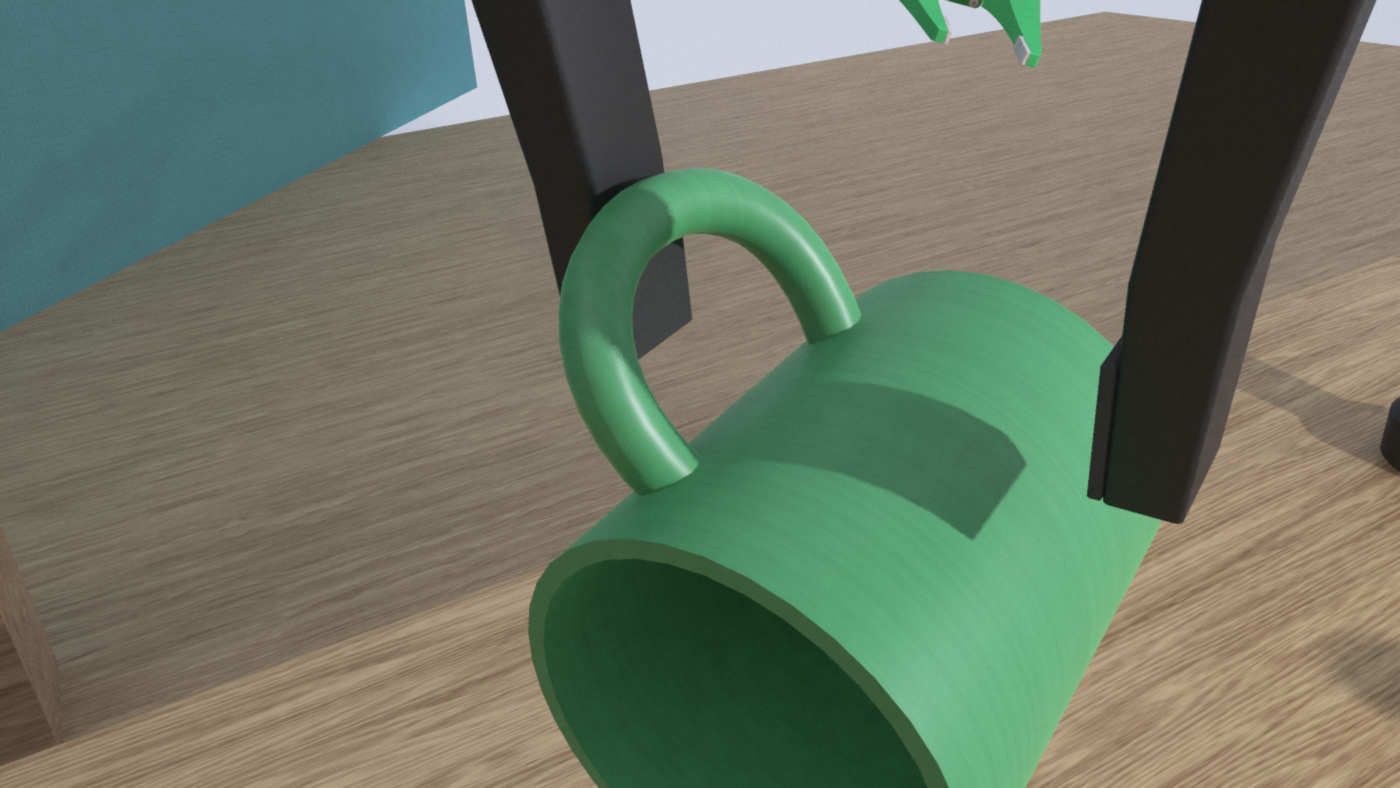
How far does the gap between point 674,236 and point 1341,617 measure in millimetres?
506

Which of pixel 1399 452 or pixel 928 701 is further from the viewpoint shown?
pixel 1399 452

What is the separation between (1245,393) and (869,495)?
69.3 centimetres

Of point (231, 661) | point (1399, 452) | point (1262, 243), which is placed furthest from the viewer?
point (231, 661)

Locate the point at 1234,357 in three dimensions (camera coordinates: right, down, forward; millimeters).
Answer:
(60, -4, 121)

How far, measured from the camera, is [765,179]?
3.430 metres

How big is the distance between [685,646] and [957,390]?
0.066m

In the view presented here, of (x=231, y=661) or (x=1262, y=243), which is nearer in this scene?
(x=1262, y=243)

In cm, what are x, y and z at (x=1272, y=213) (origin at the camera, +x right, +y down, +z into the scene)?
(5.5, -1.7, 10.4)

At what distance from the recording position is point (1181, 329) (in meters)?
0.115

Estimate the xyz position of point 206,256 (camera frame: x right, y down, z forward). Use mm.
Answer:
(-1391, -387, 3062)

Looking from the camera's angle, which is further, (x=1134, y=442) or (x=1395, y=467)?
(x=1395, y=467)

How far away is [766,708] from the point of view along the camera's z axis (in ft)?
0.621

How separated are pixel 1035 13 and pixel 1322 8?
48.1cm

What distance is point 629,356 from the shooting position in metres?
0.144

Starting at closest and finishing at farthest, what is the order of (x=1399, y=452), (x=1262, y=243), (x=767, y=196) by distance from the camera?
(x=1262, y=243)
(x=767, y=196)
(x=1399, y=452)

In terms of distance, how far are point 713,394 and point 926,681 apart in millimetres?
2001

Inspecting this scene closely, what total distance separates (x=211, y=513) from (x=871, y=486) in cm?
190.8

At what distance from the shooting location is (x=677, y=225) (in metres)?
0.156

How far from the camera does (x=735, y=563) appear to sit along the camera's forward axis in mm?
127

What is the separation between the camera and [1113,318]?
2.337 m

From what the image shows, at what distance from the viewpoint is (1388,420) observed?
2.117 feet

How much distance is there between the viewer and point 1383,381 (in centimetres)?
74.0
